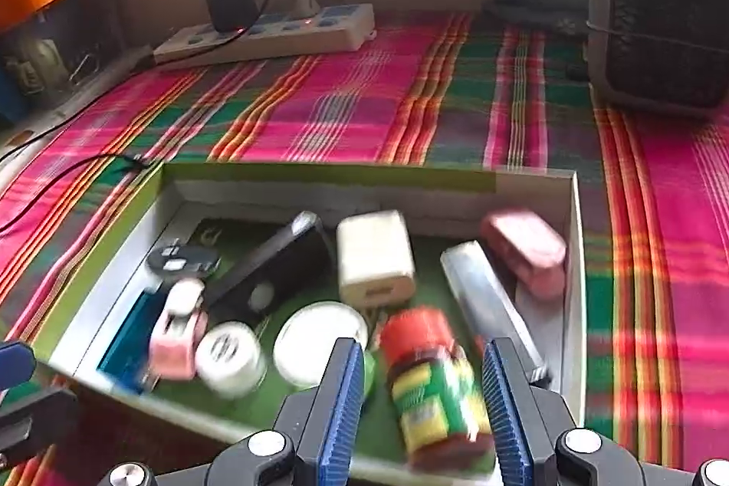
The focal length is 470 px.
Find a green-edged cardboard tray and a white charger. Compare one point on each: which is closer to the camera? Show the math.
Green-edged cardboard tray: pixel (361, 173), depth ≈ 23.8 cm
White charger: pixel (374, 254), depth ≈ 20.9 cm
Depths: 20.9 < 23.8
Closer: white charger
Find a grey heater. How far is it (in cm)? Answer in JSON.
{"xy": [671, 27], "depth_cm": 26.2}
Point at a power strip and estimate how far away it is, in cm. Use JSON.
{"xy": [269, 35], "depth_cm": 43.1}
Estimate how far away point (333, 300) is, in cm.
21.9
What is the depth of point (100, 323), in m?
0.216
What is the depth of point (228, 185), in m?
0.264
